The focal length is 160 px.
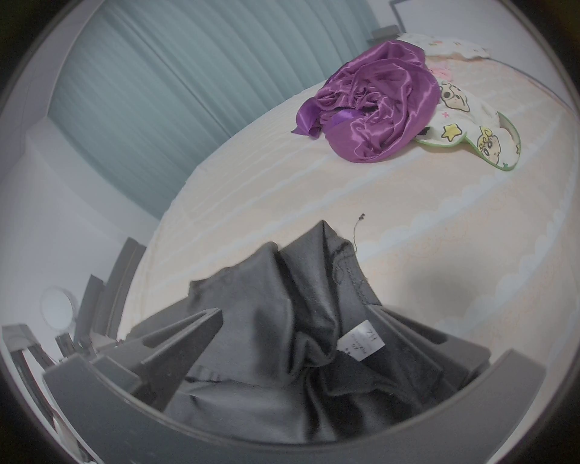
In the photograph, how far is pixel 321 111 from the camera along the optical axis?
9.37 inches

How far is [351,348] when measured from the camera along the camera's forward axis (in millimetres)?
81

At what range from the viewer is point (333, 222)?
148mm

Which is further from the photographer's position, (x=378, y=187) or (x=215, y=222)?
(x=215, y=222)

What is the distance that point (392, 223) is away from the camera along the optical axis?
0.116 metres

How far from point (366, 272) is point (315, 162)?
0.174 metres

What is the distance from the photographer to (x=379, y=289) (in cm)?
9.7

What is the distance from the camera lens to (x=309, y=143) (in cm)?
26.7

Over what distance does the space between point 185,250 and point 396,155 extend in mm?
405

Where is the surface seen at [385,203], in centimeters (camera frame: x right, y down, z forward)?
(8.7, -2.6, 12.9)

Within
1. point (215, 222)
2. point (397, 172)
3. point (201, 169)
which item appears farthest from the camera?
point (201, 169)

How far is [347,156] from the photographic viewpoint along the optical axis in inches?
7.10

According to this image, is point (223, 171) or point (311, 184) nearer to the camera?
point (311, 184)

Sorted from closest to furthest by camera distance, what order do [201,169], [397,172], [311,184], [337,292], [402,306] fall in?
1. [402,306]
2. [337,292]
3. [397,172]
4. [311,184]
5. [201,169]

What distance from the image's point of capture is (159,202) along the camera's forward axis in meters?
1.770

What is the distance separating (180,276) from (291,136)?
0.382m

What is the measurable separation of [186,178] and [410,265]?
2102 mm

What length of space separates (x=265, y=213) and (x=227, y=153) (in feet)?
2.022

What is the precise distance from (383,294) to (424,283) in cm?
2.9

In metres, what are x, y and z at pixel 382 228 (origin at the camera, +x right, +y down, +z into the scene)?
(0.077, -0.003, 0.119)

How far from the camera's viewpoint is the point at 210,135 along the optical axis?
4.166 feet

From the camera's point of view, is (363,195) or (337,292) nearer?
(337,292)

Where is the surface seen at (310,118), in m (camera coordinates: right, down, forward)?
(0.037, -0.204, 0.242)
